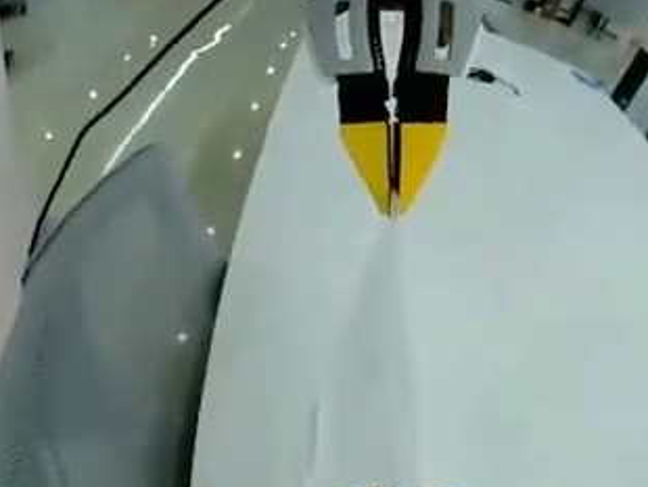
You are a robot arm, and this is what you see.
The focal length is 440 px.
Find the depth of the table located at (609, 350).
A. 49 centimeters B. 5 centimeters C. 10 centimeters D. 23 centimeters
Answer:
A
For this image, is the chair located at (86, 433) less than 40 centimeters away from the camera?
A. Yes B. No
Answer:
A
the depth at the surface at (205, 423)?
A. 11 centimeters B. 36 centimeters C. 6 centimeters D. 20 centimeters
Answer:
B
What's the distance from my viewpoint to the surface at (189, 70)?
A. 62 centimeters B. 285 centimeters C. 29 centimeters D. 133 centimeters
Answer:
B
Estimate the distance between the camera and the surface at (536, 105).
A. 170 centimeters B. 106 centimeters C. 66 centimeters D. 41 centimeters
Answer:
B
